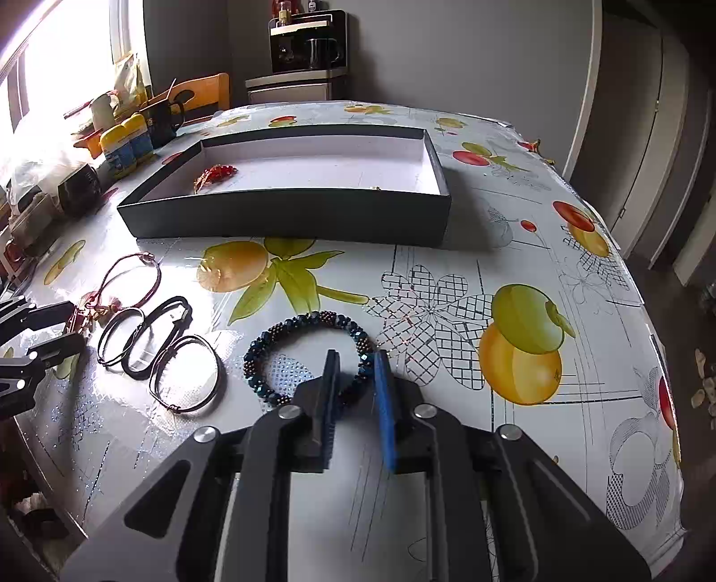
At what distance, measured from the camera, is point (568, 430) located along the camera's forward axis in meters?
0.097

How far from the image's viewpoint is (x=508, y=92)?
0.950m

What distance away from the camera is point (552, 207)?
0.238 m

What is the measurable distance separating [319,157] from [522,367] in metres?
0.292

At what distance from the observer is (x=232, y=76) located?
1.109 meters

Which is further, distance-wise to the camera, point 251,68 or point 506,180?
point 251,68

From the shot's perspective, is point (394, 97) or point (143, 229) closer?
point (143, 229)

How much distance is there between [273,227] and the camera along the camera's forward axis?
190 mm

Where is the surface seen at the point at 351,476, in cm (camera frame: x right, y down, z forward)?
(-0.1, 7.5, 9.5)

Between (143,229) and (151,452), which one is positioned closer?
(151,452)

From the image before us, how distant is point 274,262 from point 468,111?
4.737 feet

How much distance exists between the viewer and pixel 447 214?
164mm

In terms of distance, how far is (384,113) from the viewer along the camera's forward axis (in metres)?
0.471

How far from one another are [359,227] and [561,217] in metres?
0.227

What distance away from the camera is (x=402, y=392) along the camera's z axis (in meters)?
0.088

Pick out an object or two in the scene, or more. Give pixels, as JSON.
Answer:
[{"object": "blue beaded bracelet", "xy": [287, 327]}]

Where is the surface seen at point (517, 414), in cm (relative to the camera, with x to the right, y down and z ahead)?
(8.0, 5.9, 10.8)

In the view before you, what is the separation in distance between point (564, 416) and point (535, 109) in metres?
1.570
